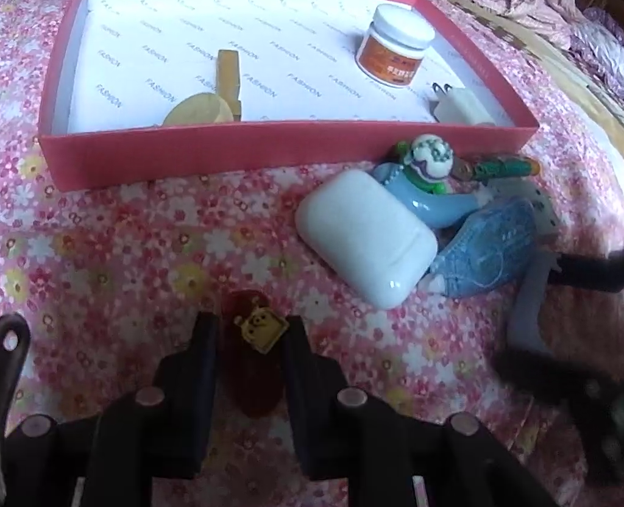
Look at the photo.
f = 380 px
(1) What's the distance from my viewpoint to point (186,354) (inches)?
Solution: ~3.6 in
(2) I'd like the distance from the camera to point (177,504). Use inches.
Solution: ~3.7 in
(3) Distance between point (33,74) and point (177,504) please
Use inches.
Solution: ~9.0 in
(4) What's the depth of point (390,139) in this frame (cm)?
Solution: ~17.1 cm
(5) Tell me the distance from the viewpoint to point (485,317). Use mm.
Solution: ~165 mm
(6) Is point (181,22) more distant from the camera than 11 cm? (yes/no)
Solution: yes
